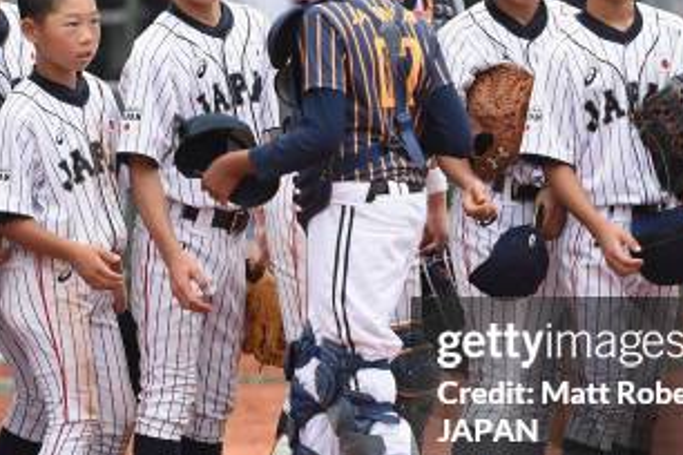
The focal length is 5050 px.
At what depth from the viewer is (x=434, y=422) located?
55.3 ft

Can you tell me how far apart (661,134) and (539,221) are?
19.4 inches

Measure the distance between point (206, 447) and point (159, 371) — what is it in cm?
74

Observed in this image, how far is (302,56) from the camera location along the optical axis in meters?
14.5

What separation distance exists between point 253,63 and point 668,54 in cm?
133

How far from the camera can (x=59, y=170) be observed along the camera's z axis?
52.1 feet

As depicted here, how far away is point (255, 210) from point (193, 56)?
919mm

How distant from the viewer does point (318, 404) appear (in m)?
14.6

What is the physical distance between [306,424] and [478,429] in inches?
64.0

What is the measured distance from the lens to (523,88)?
626 inches

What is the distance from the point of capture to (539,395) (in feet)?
53.9

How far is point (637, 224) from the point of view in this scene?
627 inches

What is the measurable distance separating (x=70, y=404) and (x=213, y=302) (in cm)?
62

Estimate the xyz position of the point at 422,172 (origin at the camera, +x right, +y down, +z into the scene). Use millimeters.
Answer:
(241, -162, 14933)

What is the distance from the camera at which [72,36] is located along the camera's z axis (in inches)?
625

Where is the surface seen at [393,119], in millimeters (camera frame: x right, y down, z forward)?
(153, -316, 14745)

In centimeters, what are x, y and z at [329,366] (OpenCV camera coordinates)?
(-4, 40, 1455)

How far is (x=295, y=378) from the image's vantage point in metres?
14.8
